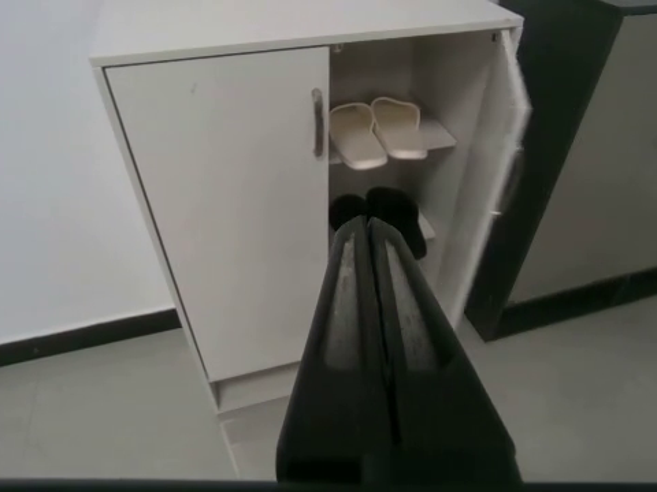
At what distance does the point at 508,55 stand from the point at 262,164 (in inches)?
12.12

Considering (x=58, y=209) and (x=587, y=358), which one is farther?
(x=587, y=358)

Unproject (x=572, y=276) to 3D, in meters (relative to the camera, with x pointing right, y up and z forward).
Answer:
(0.502, -0.064, 0.923)

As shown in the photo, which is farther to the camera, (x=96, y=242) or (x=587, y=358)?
(x=587, y=358)

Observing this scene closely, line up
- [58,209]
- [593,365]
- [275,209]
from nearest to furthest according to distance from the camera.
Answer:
[275,209] < [58,209] < [593,365]

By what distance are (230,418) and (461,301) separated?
49.1 cm

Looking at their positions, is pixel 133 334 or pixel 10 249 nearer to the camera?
pixel 10 249

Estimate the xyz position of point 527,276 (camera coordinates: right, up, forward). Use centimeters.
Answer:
(37.5, -5.9, 84.7)

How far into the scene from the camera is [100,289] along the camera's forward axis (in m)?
0.879

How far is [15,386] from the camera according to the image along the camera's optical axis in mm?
899

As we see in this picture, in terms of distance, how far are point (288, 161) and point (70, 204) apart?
441mm

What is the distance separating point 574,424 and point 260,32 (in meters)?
0.897

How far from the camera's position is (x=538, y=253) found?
806 mm

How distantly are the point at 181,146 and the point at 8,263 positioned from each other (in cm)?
53.3

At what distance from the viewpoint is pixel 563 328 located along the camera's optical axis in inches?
40.62

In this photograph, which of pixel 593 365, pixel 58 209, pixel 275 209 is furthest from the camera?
pixel 593 365

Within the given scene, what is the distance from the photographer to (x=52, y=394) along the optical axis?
0.889m

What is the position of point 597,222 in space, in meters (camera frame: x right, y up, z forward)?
(0.490, 0.044, 0.817)

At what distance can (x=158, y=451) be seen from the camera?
0.814m

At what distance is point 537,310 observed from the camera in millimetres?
969

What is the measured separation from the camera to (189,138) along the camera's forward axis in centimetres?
46.5

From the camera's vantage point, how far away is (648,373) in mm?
961

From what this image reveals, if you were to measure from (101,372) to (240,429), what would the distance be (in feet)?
1.061
